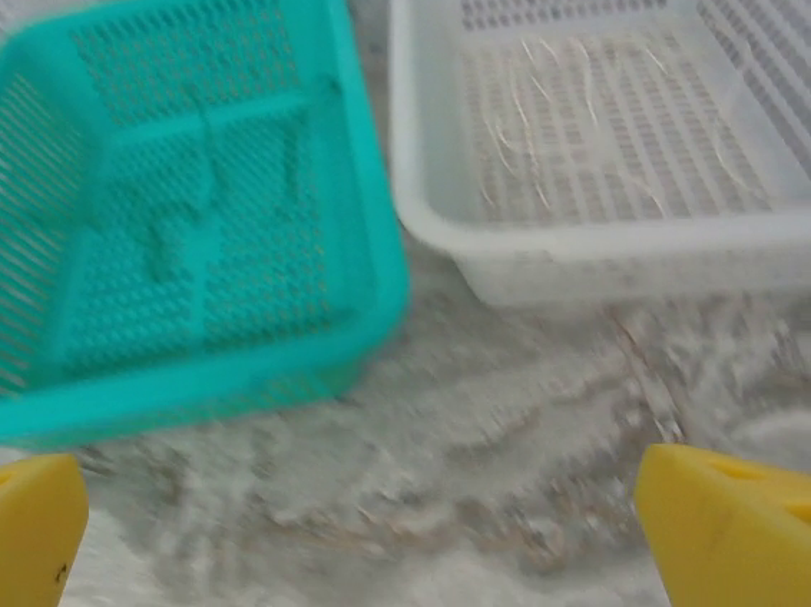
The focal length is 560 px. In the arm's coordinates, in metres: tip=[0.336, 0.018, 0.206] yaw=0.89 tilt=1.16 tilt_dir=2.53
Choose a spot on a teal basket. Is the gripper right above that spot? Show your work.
Teal basket: pixel (152, 380)
Spot straight below the gripper: below the image
Offset right in the image ≈ -0.092 m
Offset up in the image ≈ 0.072 m
Image right, in the arm's axes = (cos(yaw), sin(yaw)) = (cos(0.89), sin(0.89)) = (0.629, 0.777)
Image up, in the arm's axes = (-sin(yaw), cos(yaw)) = (-0.777, 0.629)
Move = offset right × image right + offset up × image up = -0.092 × (0.629, 0.777) + 0.072 × (-0.777, 0.629) = (-0.114, -0.026) m
Goal = tip + move = (0.336, 0.018) + (-0.114, -0.026) = (0.222, -0.008) m
Length of the move = √((-0.114)² + (-0.026)²) = 0.117 m
Lined up (within 0.02 m)? 0.117 ≥ 0.02, so no
